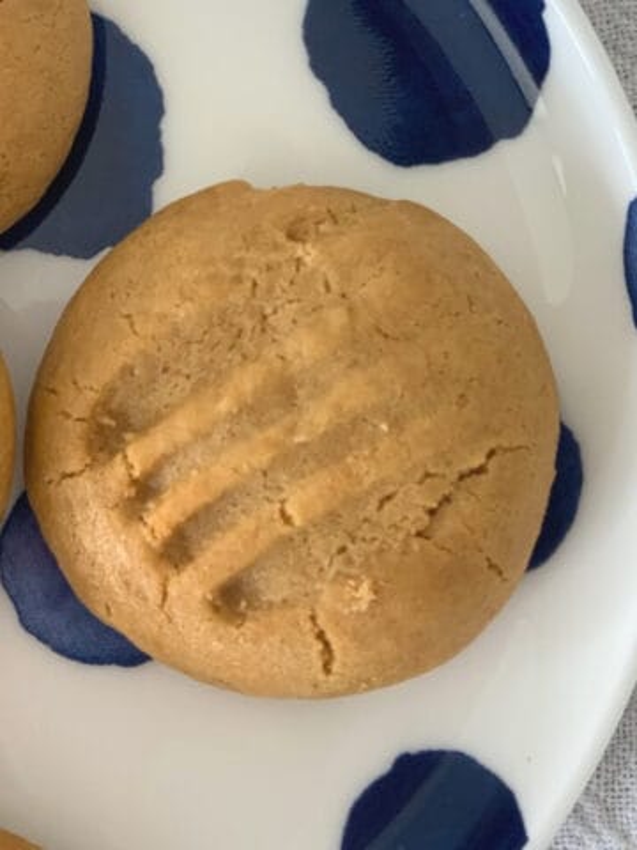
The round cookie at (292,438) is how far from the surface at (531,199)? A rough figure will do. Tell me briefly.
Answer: roughly 51 millimetres
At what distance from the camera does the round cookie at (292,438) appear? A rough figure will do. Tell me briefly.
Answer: 282 millimetres, roughly.
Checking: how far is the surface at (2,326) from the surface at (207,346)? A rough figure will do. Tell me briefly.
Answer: 32 millimetres or so.
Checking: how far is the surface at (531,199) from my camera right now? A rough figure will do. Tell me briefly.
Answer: Around 308 millimetres.
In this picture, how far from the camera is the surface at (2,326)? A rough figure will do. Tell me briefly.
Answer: 302 millimetres.
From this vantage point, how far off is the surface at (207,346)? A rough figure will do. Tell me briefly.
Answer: 285 millimetres or so.
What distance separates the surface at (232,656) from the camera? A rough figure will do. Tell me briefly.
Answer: 284 millimetres from the camera.
